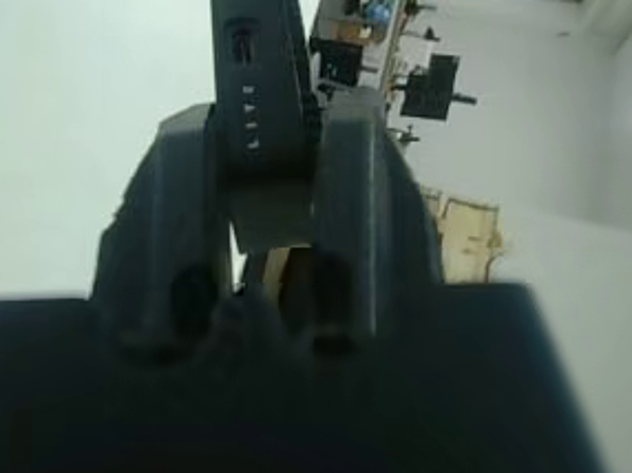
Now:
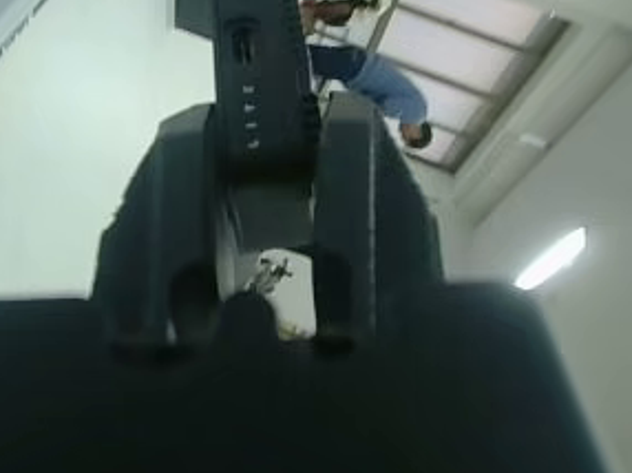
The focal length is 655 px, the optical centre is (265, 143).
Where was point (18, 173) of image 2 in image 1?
[64, 112]
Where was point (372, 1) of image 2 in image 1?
out of view
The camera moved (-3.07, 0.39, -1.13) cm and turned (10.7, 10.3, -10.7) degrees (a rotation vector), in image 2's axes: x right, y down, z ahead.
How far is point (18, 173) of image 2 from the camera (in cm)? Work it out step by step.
In image 1: (64, 112)
Lens distortion: small
Without the rotation = (64, 112) rotated by (-10.7, -10.3, 10.7) degrees = (-76, 185)
Disparity in x = -76 - 18 = -94 px
Pixels from centre = -76 - 265 = -341 px
Depth = (focal length · move right - pixels from centre · move ahead) / disparity = (655 · (-3.07) - (-341) · (-1.13)) / (-94) = (-2010.85 - 385.33) / (-94) = -2396.18 / (-94) = 25.5 cm
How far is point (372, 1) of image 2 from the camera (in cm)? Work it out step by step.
In image 1: out of view, so can't triangulate
Estimated depth ≈ 290.2 cm
